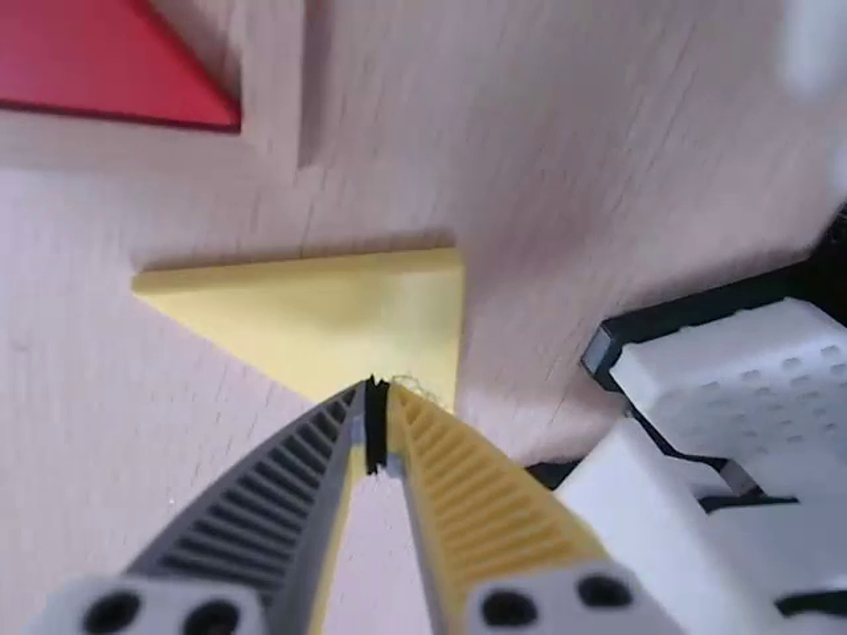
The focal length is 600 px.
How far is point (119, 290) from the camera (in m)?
0.13
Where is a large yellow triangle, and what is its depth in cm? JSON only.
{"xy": [339, 311], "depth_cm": 14.0}
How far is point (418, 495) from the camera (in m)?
0.10
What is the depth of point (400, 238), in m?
0.14
